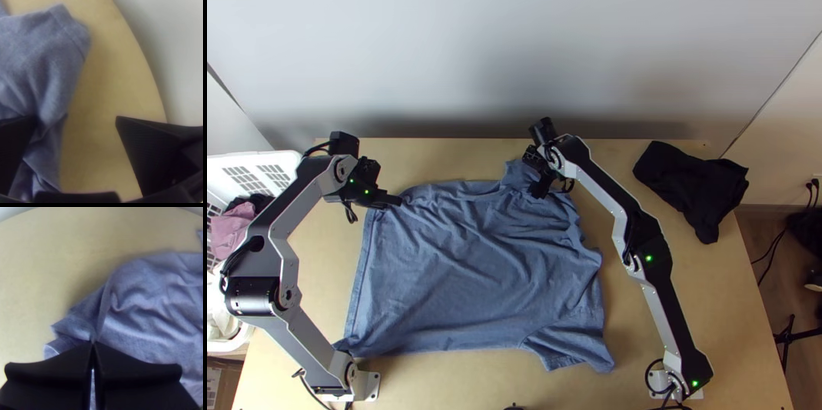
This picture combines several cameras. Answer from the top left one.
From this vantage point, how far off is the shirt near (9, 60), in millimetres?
80 mm from the camera.
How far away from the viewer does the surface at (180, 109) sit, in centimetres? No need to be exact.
Roughly 35 cm.
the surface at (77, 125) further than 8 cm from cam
Yes
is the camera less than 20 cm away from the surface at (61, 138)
Yes
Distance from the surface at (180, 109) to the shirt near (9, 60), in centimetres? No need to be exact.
approx 43 cm
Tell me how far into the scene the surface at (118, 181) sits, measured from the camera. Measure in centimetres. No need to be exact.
The camera is 17 cm from the surface at (118, 181).
